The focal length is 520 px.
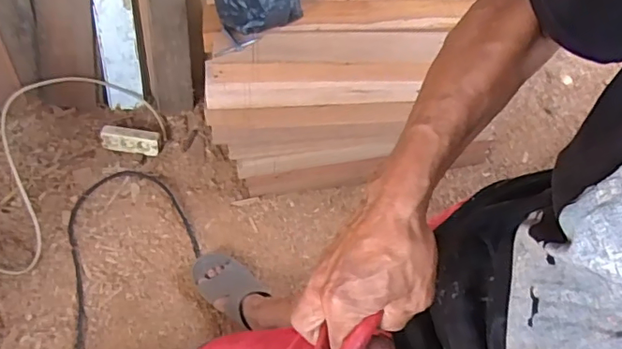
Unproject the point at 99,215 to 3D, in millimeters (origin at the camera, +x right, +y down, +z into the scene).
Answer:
(-524, 101, 1280)

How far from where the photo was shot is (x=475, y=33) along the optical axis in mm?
414

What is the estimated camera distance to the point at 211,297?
3.866 ft

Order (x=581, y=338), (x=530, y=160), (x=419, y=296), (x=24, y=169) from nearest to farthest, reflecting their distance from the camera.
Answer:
(x=581, y=338), (x=419, y=296), (x=24, y=169), (x=530, y=160)

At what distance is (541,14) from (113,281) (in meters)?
1.077

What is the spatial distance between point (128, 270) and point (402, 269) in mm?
973

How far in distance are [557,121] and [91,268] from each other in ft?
4.448

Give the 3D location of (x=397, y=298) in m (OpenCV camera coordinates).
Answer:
(0.060, 0.086, 0.376)

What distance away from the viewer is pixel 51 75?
1.392 meters

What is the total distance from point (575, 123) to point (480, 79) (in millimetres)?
1371

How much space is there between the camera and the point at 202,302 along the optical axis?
120.6cm

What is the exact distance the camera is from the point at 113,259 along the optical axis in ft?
3.989

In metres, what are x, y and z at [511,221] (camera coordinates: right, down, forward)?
(0.179, 0.041, 0.480)

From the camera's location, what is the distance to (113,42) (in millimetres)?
1350

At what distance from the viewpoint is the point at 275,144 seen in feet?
3.968

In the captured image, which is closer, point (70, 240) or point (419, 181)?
point (419, 181)

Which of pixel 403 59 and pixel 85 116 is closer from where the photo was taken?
pixel 403 59

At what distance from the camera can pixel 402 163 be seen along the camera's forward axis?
0.387 m

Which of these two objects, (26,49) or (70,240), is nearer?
(70,240)

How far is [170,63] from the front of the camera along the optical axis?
137.1 centimetres

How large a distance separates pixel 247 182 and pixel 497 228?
87.3 cm

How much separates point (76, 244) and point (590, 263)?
1.170 meters

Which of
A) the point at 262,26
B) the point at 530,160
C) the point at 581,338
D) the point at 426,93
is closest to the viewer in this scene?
the point at 581,338
